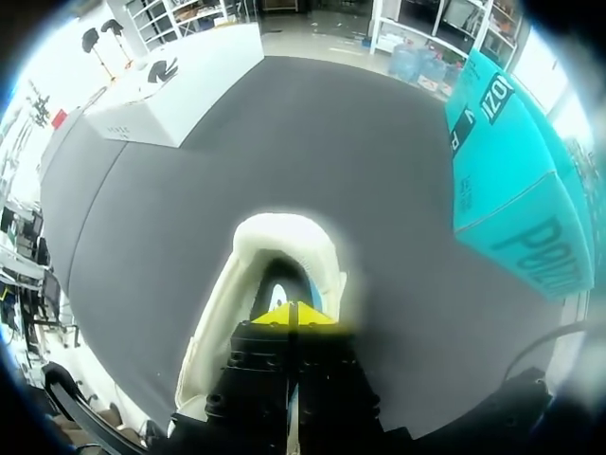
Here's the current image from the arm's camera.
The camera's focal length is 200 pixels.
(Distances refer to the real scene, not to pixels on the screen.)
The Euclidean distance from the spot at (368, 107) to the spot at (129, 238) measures 40 cm.
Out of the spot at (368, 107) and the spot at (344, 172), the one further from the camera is the spot at (368, 107).
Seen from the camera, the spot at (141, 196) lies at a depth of 23 cm.
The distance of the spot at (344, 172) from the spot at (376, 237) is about 8 cm.
